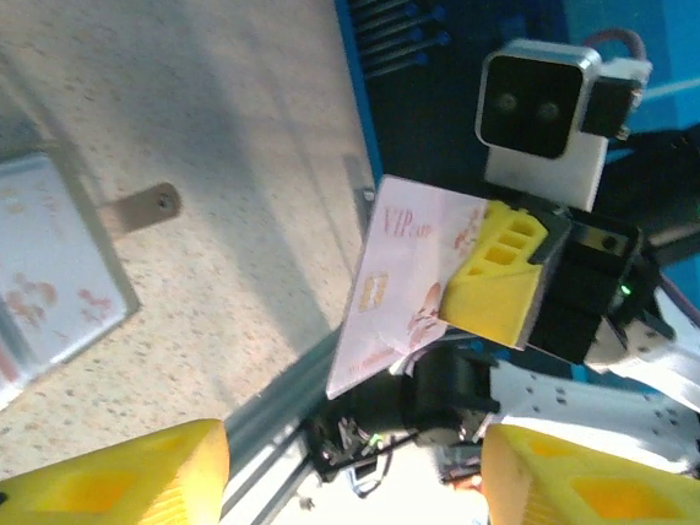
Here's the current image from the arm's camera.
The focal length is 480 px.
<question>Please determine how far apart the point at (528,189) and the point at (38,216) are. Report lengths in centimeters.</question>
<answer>24.1 centimeters.</answer>
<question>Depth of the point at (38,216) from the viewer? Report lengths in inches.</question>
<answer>9.1 inches.</answer>
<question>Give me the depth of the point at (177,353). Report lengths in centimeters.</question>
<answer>30.8 centimeters.</answer>
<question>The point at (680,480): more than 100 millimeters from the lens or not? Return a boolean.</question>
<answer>False</answer>
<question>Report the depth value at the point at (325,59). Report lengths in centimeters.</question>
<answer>61.9 centimeters.</answer>
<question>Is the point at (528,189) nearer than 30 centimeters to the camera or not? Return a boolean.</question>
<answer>True</answer>
